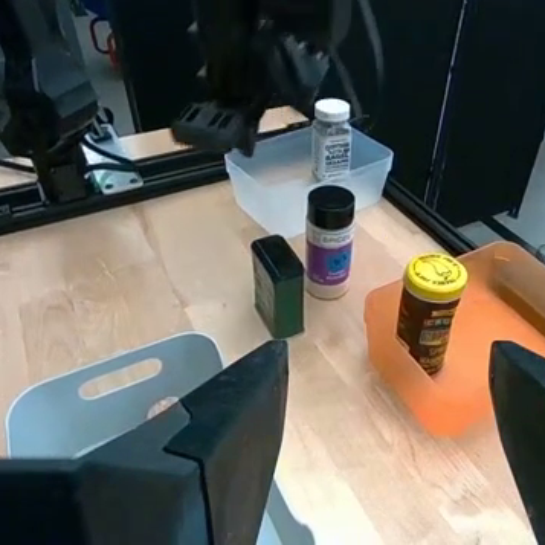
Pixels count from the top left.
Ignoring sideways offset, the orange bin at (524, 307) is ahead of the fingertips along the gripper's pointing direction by 0.36 meters.
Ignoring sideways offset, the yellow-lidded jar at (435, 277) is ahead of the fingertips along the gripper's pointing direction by 0.26 meters.
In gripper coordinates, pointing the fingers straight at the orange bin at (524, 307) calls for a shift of 0.17 meters right and 0.15 meters down.
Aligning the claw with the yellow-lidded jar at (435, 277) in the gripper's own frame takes 0.06 meters right and 0.08 meters down.
